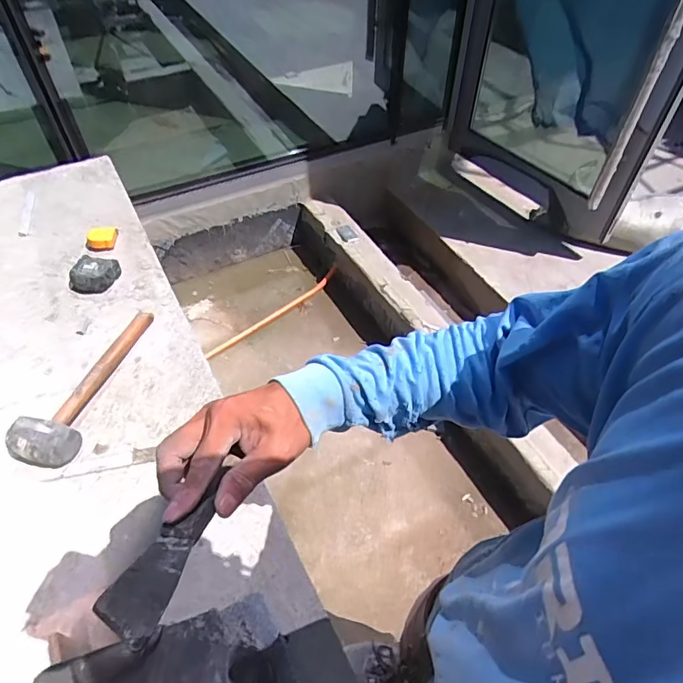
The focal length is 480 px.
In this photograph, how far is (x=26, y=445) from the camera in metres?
0.726

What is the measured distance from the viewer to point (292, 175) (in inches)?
85.90

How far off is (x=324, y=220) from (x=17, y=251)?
49.61 inches

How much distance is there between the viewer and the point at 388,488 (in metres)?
1.538

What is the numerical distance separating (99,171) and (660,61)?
1688 millimetres

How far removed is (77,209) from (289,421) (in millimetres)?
1203

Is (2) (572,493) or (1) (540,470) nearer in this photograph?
(2) (572,493)

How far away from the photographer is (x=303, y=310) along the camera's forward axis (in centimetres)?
205.8

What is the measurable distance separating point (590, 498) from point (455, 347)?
7.74 inches

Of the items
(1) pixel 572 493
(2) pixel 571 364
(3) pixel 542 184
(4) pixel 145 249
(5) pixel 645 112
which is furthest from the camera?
(3) pixel 542 184

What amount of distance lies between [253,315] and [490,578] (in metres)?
1.754

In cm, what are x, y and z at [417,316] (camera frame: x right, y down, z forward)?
(26.5, -8.6, 168.1)

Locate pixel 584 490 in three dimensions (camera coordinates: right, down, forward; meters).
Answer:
(0.129, 0.079, 0.255)

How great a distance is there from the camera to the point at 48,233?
1212mm

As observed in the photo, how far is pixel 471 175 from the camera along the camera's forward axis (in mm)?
2520

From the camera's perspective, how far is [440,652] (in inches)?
14.88

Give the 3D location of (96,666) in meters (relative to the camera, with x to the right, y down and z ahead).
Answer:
(-0.128, 0.170, 0.252)

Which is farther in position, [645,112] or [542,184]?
[542,184]

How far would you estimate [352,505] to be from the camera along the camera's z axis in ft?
4.958

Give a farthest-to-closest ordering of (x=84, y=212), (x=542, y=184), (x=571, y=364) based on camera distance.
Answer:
(x=542, y=184) > (x=84, y=212) > (x=571, y=364)

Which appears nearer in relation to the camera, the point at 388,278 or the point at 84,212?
the point at 84,212

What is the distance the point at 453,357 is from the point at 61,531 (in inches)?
24.94

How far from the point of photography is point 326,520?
148.0 cm
